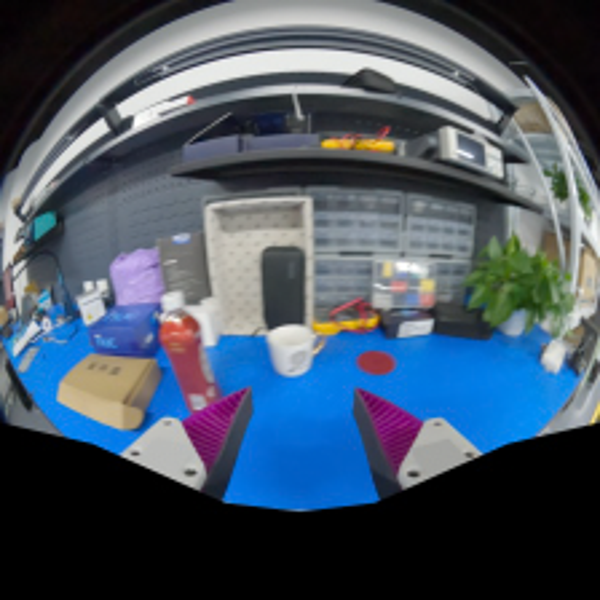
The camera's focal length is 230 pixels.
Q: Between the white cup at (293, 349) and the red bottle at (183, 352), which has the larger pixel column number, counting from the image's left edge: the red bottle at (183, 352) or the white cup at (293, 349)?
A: the white cup
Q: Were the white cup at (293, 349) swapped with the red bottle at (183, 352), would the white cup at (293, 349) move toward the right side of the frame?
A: no
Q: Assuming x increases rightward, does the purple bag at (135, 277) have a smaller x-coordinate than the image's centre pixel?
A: yes
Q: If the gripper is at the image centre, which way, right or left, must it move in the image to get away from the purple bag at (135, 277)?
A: right
